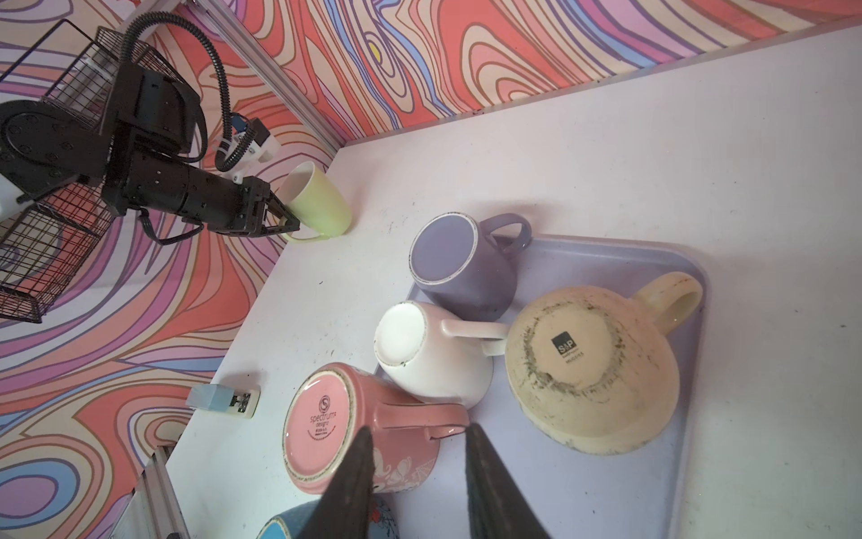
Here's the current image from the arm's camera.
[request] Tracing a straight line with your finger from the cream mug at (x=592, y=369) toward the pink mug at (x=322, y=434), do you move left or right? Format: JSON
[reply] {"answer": "left"}
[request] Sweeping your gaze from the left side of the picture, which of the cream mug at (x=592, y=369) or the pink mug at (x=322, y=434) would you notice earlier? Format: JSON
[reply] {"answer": "the pink mug"}
